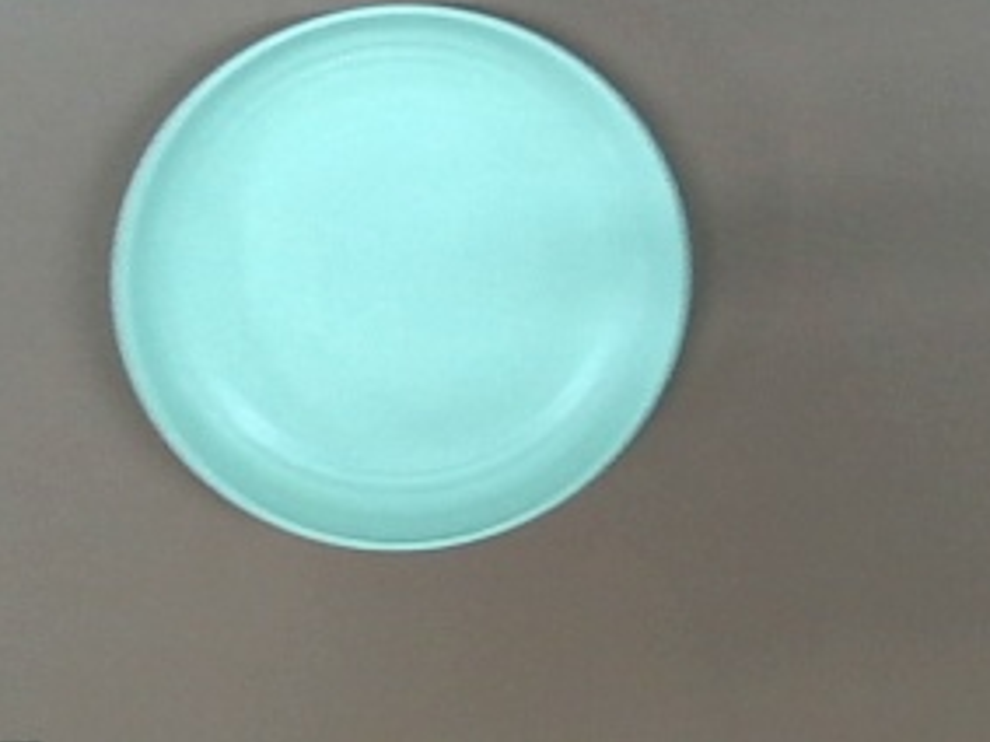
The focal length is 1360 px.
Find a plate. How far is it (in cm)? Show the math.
Position in the image: (404, 236)
Endpoints: (113, 278), (687, 278)
Span in the image = 687 - 113 = 574 px
Actual span ≈ 20.1 cm
Depth = focal length × actual span / span in the image = 1360 × 20.1 / 574 = 47.6 cm
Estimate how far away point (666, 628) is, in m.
0.565
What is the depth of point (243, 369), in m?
0.499
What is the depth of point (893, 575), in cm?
57.3
